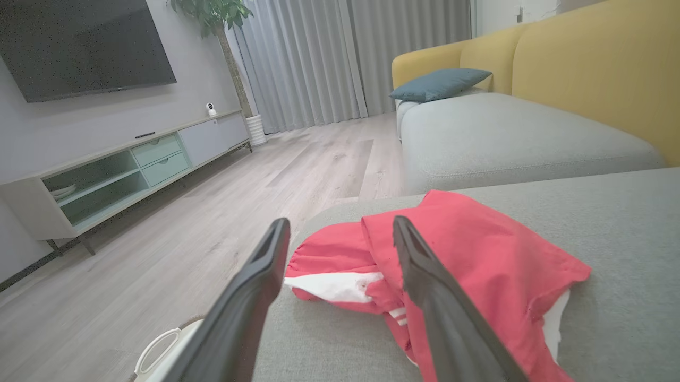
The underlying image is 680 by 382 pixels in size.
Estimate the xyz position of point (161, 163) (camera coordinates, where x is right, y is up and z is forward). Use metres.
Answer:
(-1.340, 0.292, 1.914)

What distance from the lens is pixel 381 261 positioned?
0.225 m

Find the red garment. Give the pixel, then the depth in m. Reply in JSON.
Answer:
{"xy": [467, 276], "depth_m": 0.200}

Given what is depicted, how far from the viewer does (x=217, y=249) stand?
1225 mm

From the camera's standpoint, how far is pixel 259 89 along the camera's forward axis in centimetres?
381.9

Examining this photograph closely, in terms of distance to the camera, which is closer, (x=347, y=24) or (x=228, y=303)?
(x=228, y=303)

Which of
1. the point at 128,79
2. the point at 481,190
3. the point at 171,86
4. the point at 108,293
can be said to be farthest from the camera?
the point at 171,86

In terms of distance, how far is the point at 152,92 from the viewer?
225.4 cm

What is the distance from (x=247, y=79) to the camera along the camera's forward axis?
373.5 cm

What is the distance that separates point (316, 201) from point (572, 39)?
4.133ft

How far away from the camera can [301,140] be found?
122.60 inches

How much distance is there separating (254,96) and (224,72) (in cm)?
64.7

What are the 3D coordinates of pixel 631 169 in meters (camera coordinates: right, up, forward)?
(0.639, 0.073, 0.536)

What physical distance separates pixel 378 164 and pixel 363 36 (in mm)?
2406

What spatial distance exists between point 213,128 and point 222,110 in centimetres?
82.6

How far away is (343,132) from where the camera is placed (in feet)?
9.945

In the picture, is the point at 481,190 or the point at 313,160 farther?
the point at 313,160

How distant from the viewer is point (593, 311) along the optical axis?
0.711ft
